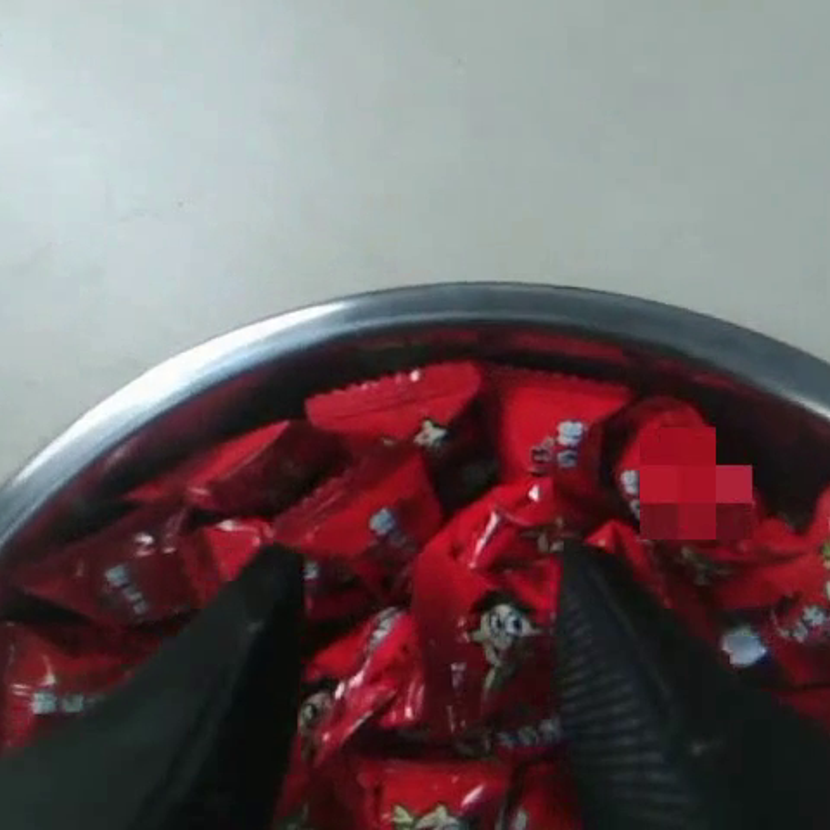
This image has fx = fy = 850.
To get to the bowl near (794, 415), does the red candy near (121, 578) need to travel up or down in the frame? Up.
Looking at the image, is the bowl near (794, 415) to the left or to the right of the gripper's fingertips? Right.
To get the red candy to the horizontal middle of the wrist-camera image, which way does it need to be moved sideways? Right.
